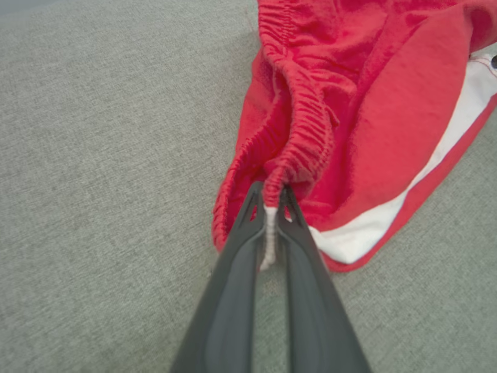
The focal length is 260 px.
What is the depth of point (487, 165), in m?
0.173
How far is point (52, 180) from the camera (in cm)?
12.8
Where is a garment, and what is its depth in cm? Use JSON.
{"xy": [373, 96], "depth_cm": 14.9}
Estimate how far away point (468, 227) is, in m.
0.149
